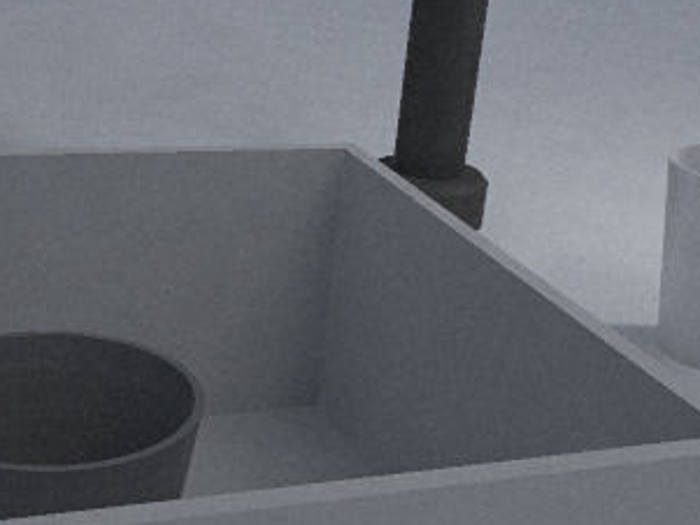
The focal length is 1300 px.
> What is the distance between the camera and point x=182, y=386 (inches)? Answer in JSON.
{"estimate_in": 16}
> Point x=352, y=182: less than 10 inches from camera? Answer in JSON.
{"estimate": false}
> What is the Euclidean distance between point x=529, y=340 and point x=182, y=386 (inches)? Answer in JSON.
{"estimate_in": 4}
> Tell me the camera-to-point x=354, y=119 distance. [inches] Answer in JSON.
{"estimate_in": 42}
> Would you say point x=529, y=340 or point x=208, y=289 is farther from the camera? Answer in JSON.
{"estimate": "point x=208, y=289"}
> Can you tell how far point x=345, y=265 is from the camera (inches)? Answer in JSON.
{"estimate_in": 21}
